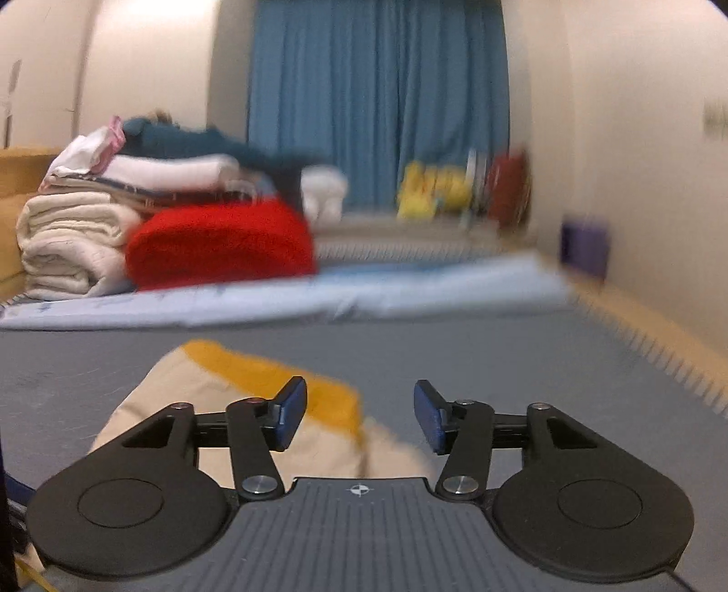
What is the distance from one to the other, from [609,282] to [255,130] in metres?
2.071

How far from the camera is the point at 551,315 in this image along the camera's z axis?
0.773 meters

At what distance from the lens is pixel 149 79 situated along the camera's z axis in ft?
3.621

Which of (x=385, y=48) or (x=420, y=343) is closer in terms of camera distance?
(x=420, y=343)

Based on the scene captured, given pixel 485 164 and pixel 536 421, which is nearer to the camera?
pixel 536 421

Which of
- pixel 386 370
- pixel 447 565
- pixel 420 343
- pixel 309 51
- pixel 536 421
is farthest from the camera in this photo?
pixel 309 51

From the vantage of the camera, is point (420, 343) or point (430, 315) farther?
point (430, 315)

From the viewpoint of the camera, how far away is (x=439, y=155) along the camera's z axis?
6.456 feet

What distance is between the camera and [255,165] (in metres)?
1.009

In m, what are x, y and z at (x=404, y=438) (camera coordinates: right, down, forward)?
(0.051, 0.155, 0.382)

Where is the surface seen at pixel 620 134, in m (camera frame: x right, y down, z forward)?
(1.045, -0.701, 0.936)

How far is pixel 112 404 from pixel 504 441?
55.3 cm

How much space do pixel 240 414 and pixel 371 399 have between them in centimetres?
39.4

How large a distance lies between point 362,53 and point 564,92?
4.085ft

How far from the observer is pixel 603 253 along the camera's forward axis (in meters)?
1.106

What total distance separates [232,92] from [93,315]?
4.658ft

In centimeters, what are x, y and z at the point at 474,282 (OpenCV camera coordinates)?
(30.9, -7.2, 89.3)

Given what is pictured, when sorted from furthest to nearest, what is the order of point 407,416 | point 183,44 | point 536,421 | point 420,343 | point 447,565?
point 183,44, point 420,343, point 407,416, point 536,421, point 447,565

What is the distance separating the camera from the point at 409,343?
64.6 cm

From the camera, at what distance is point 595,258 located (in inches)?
43.76

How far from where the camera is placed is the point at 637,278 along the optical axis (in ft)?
3.206

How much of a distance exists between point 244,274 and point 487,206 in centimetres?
114.8

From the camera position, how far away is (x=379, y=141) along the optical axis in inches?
74.97
